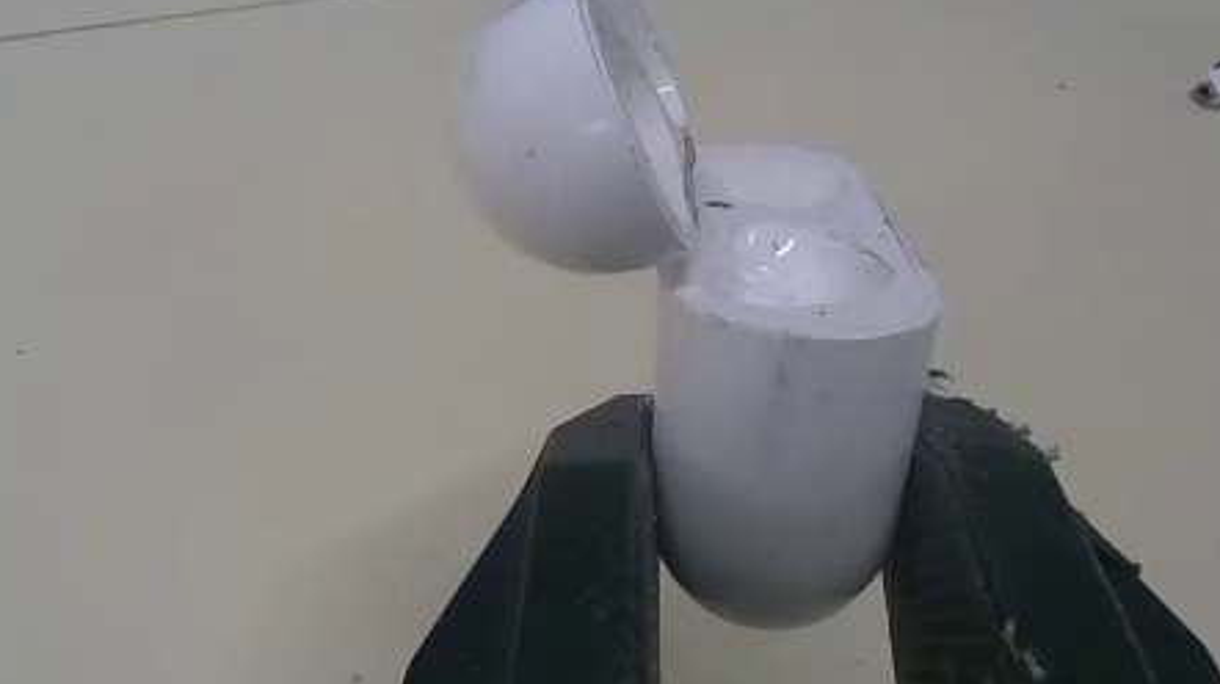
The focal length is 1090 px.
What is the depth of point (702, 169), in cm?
8.5
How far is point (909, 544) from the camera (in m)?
0.080
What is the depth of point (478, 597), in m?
0.069
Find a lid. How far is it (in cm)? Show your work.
Location: (578, 158)
Edge pixels: (516, 7), (631, 270)
Size in the image = √((631 - 516)² + (270 - 7)²) = 287 px
Real size ≈ 2.0 cm
Distance from the camera = focal length × real size / size in the image = 1090 × 2.0 / 287 = 7.6 cm
